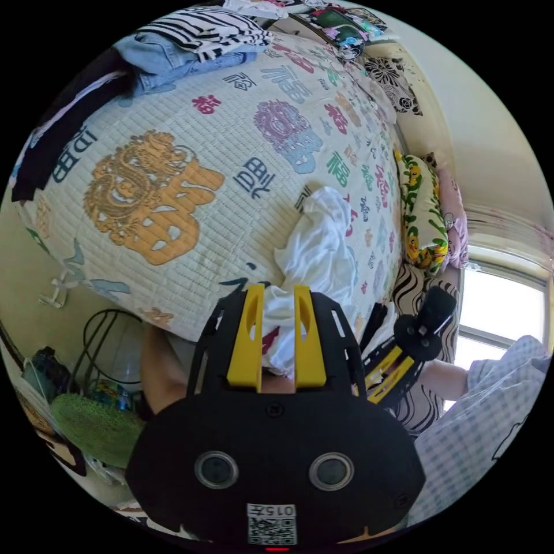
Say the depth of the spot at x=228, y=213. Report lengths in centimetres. 21.9 centimetres
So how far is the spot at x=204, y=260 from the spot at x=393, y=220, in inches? 37.3 inches
